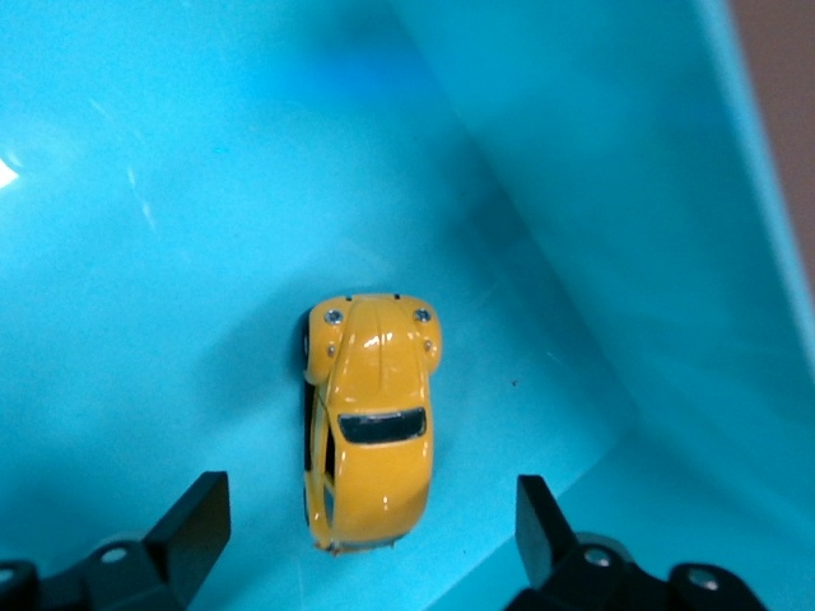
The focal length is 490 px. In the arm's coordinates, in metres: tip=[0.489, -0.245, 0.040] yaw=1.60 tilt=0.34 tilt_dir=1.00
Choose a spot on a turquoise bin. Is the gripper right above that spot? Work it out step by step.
Turquoise bin: at (541, 168)
Going straight down, the gripper lands at: (371, 470)
Error right in the picture ≈ 0.064 m
Error up in the picture ≈ 0.100 m
Picture right, in the arm's axes = (cos(yaw), sin(yaw)) = (cos(1.60), sin(1.60)) = (-0.029, 1.000)
Picture up, in the arm's axes = (-sin(yaw), cos(yaw)) = (-1.000, -0.029)
Move = error right · picture right + error up · picture up = 0.064 · (-0.029, 1.000) + 0.100 · (-1.000, -0.029) = (-0.102, 0.061) m
New position = tip + move = (0.489, -0.245) + (-0.102, 0.061) = (0.387, -0.184) m
Length of the move = √((-0.102)² + 0.061²) = 0.119 m
Lined up (within 0.02 m)? 0.119 ≥ 0.02, so no
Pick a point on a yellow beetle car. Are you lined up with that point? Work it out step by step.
Yellow beetle car: at (372, 346)
Going straight down, the gripper lands at: (371, 470)
Error right in the picture ≈ 0.004 m
Error up in the picture ≈ 0.040 m
Picture right, in the arm's axes = (cos(yaw), sin(yaw)) = (cos(1.60), sin(1.60)) = (-0.029, 1.000)
Picture up, in the arm's axes = (-sin(yaw), cos(yaw)) = (-1.000, -0.029)
Move = error right · picture right + error up · picture up = 0.004 · (-0.029, 1.000) + 0.040 · (-1.000, -0.029) = (-0.040, 0.003) m
New position = tip + move = (0.489, -0.245) + (-0.040, 0.003) = (0.449, -0.242) m
Length of the move = √((-0.040)² + 0.003²) = 0.040 m
Lined up (within 0.02 m)? 0.040 ≥ 0.02, so no
